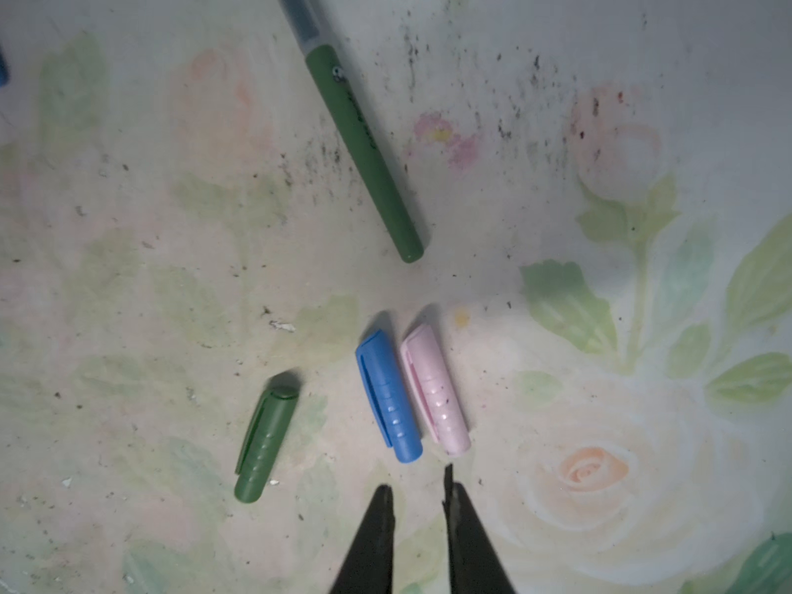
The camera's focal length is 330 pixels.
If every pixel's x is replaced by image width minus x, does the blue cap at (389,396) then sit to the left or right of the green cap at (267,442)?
left
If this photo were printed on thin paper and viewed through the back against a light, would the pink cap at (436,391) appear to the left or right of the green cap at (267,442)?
left
